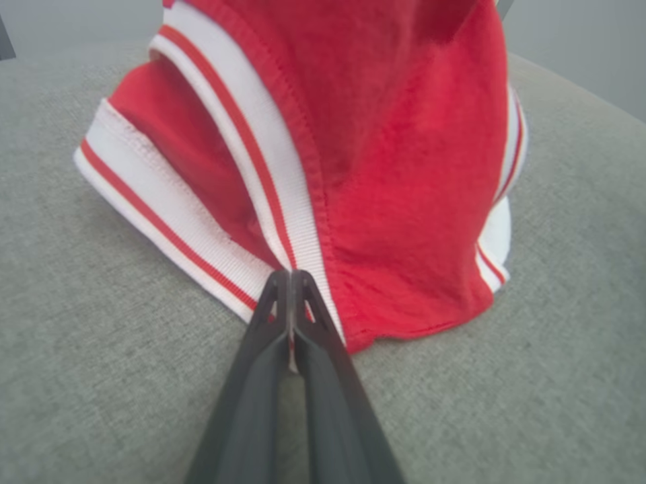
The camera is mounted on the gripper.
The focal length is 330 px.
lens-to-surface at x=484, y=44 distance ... 10.6 cm.
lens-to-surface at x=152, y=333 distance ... 9.0 cm.
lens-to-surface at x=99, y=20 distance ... 43.0 cm.
